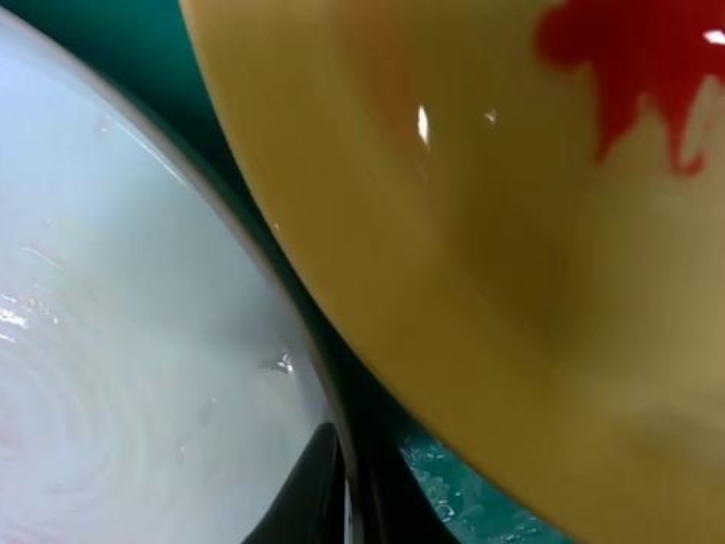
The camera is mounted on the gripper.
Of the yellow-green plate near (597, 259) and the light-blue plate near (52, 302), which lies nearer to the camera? the yellow-green plate
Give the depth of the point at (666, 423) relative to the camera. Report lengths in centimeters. 7.8cm
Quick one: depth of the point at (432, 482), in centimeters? 10.3cm
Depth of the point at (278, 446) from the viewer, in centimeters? 9.9cm
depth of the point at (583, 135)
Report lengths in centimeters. 6.7cm
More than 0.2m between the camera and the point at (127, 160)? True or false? false
